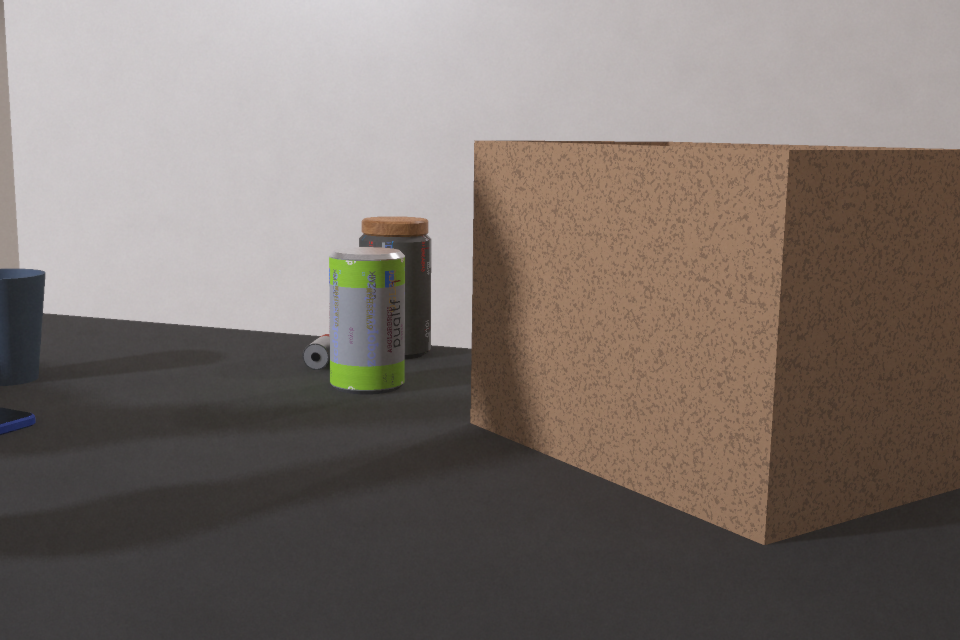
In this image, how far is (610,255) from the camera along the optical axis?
699 millimetres

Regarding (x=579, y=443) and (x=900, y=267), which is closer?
(x=900, y=267)

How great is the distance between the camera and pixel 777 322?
59.0cm

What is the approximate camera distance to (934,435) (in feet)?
2.261

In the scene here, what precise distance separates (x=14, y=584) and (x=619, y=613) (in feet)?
0.990

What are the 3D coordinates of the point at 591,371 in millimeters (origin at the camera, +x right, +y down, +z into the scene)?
(75, 34, 725)

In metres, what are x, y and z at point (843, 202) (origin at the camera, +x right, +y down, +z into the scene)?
(0.202, -0.065, 0.604)

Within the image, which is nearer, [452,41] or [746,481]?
[746,481]

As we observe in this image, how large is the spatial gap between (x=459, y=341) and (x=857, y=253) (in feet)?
2.775

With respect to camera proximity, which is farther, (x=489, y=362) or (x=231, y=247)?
(x=231, y=247)

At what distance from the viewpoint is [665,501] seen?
0.676 meters

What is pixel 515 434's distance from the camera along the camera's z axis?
80.6 cm

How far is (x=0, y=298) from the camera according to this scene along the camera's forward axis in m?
0.932

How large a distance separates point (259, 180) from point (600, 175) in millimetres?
875

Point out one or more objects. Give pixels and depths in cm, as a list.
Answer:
- can (367, 319): 92.7 cm

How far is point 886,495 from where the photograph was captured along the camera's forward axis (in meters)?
0.670

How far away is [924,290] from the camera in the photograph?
2.164ft

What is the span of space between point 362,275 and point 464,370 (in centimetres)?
17.1
